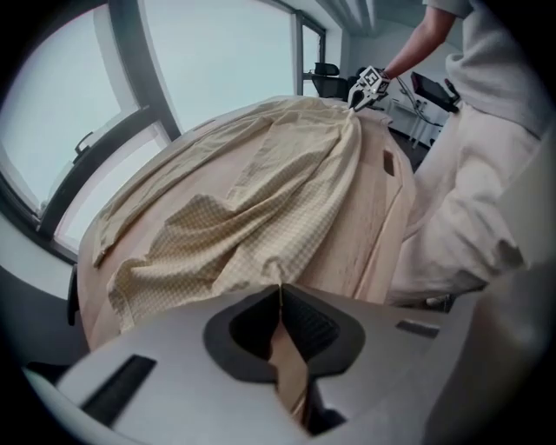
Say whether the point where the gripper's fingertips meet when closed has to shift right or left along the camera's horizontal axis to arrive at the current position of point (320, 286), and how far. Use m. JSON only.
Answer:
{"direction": "right", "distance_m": 0.032}

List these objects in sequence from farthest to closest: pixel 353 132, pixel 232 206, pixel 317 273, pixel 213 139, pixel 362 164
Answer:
pixel 213 139 > pixel 353 132 > pixel 362 164 > pixel 232 206 > pixel 317 273

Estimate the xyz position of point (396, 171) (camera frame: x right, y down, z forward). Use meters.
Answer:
(0.240, -0.102, 0.205)

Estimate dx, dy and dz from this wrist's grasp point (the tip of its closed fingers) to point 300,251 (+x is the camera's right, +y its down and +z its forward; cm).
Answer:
(1.4, -2.1, 2.5)

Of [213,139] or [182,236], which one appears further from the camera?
[213,139]

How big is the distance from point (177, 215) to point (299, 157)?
7.75 inches

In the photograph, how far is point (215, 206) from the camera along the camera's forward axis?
0.147 meters

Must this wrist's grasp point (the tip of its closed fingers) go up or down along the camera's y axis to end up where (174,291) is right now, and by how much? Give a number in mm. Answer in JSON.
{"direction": "down", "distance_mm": 26}

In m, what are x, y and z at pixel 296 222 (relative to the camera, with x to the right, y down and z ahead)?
(0.020, 0.002, 0.151)

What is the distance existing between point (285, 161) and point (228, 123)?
1.097 ft

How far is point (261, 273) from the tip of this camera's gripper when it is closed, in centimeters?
3.2

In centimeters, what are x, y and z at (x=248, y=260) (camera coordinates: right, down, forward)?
(-3.3, 4.2, 13.6)

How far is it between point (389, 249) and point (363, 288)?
0.060 metres

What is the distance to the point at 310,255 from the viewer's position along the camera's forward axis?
12.8 cm

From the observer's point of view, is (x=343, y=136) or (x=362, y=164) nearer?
(x=362, y=164)

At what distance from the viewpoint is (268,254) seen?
13.6 centimetres

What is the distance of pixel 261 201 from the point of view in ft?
0.541

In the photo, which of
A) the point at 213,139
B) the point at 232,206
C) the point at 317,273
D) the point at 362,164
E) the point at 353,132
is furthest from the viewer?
the point at 213,139

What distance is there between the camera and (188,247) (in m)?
0.136

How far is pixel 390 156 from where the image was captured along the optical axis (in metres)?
0.235

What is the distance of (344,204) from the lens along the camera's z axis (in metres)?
0.167

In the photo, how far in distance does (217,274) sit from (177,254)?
0.061 metres

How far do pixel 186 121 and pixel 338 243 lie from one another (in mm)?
1064

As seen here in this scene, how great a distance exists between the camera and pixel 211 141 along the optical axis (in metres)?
0.302

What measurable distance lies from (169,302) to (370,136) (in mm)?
549

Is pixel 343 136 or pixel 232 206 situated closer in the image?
pixel 232 206

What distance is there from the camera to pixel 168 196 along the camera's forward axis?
0.666ft
